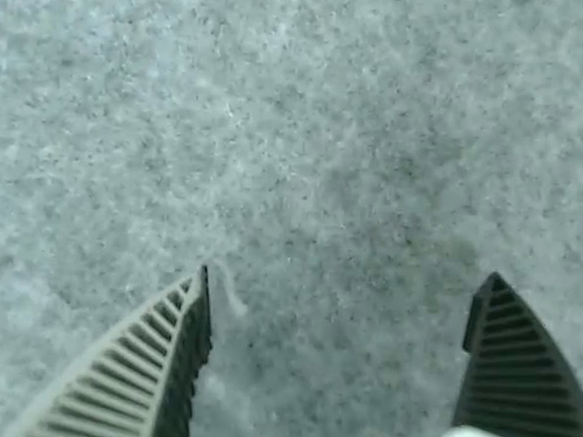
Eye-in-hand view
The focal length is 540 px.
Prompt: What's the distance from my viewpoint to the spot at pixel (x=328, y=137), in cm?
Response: 14.4

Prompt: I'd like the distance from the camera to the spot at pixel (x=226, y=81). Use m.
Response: 0.135

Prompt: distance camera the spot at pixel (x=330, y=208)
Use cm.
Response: 14.6

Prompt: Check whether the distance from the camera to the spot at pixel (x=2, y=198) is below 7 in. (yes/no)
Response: Yes

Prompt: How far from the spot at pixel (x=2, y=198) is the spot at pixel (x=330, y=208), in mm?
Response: 81

